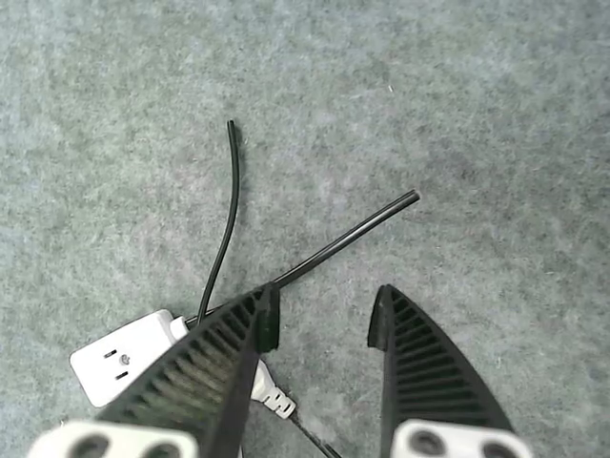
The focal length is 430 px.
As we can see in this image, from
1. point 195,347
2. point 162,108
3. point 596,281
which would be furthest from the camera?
point 162,108

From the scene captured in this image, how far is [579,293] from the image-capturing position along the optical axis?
0.652ft

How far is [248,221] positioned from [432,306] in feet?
0.330

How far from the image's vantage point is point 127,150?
0.746 feet

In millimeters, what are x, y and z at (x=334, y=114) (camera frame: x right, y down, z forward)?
(10, -57, 211)

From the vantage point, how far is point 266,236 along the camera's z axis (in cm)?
21.9

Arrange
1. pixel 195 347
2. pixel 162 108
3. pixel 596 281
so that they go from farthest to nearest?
1. pixel 162 108
2. pixel 596 281
3. pixel 195 347

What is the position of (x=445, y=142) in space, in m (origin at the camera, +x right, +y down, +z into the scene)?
(0.062, -0.041, 0.204)

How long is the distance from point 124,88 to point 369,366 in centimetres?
19.1

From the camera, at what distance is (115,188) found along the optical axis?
229 mm

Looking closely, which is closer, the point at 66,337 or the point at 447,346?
the point at 447,346

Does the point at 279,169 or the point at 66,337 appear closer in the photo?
the point at 279,169

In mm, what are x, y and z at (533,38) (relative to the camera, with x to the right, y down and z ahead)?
(100, -87, 196)

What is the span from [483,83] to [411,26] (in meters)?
0.043

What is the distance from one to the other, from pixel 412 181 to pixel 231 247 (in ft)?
0.318

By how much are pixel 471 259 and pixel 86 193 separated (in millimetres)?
202

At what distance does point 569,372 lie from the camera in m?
0.201

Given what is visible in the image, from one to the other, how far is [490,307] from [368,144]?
0.319 feet

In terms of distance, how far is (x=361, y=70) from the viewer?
0.208 metres

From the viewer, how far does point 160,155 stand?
8.86 inches

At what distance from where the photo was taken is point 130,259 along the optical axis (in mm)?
230

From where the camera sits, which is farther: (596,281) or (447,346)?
(596,281)

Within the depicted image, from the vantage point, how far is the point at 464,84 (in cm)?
20.2
